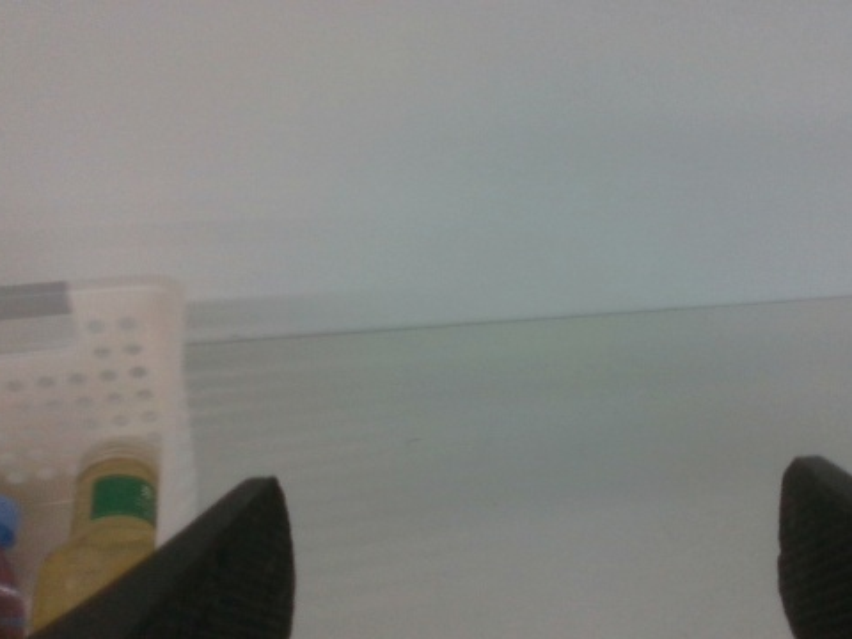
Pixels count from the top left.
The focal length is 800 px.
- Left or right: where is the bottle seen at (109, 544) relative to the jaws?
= left
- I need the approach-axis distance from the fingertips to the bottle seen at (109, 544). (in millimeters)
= 216
